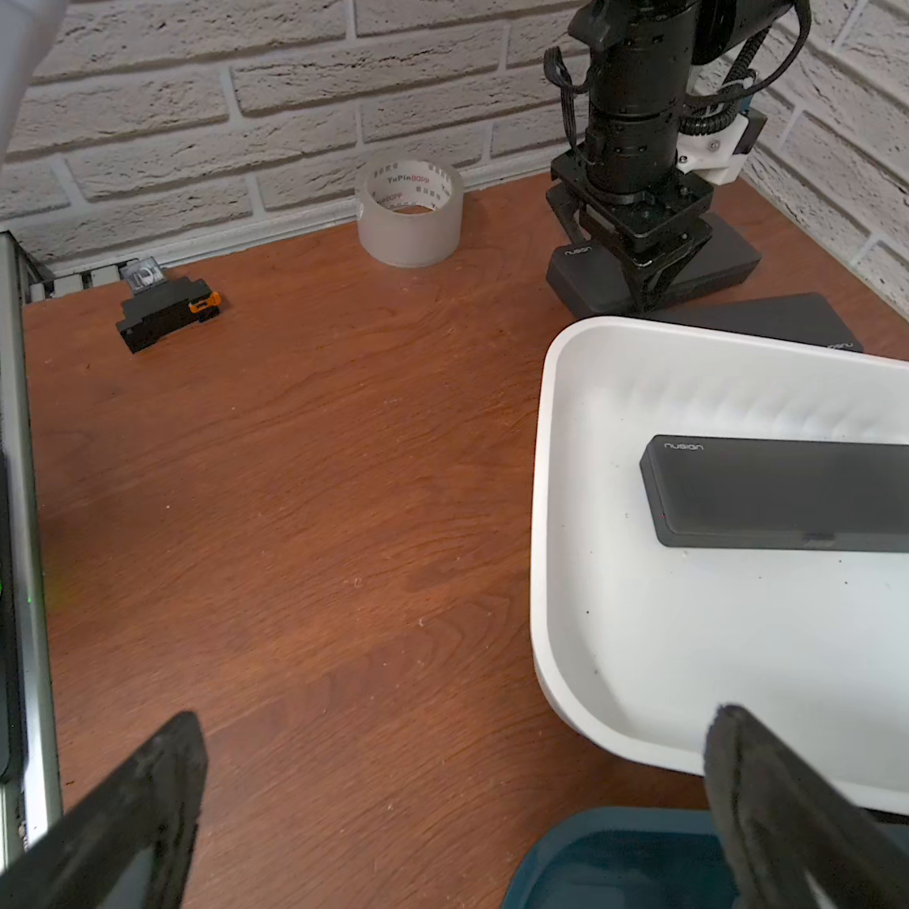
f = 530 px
Operator: Grasp planning: width of the tape roll located at <411, 239>? A rough figure will do.
Robot: 9cm.
Operator: What depth does the camera see the tape roll located at <411, 239> at? A rough figure will do.
Robot: 46cm.
